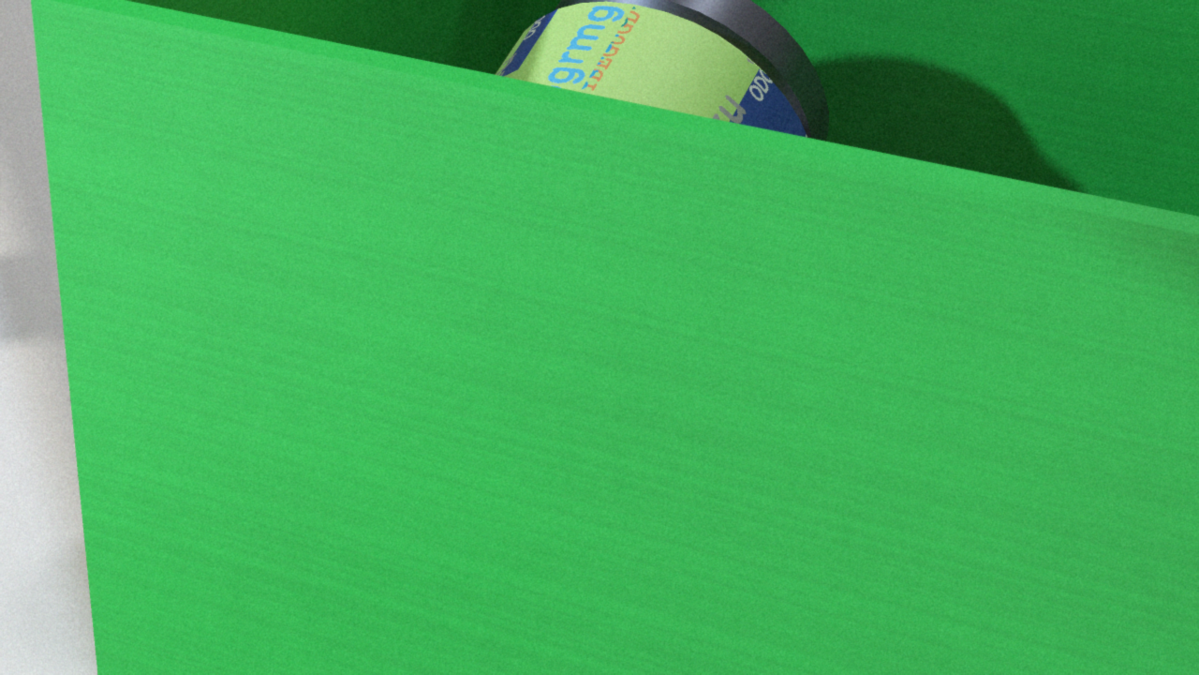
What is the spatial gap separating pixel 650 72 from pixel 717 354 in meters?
0.12

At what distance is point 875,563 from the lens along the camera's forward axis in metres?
0.39

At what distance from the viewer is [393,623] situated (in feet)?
1.48

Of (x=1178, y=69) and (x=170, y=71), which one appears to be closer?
(x=170, y=71)

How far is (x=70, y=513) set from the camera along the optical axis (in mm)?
660

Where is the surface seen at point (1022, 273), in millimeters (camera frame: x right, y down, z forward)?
(68, -10, 357)

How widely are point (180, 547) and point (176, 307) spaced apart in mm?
58

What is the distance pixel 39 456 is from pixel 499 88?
350 millimetres

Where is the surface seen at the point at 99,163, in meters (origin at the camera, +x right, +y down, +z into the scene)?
(-0.097, -0.034, 0.429)

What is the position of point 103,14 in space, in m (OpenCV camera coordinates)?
(-0.092, -0.060, 0.413)

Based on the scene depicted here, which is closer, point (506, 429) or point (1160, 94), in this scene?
point (506, 429)

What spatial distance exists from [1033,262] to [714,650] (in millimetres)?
106

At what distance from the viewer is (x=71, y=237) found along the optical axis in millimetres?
441

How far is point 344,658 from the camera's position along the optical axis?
460 millimetres

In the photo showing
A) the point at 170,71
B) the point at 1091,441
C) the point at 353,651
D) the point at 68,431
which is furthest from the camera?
the point at 68,431

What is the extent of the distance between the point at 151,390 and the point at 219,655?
64 mm

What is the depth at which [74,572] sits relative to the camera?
0.63m

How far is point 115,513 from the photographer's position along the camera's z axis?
1.541 ft

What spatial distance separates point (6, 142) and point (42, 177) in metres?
0.04

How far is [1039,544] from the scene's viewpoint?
378 mm

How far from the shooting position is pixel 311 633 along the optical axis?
46.1 centimetres

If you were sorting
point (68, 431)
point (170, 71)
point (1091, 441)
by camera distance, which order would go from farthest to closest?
point (68, 431) → point (170, 71) → point (1091, 441)

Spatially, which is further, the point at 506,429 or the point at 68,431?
the point at 68,431
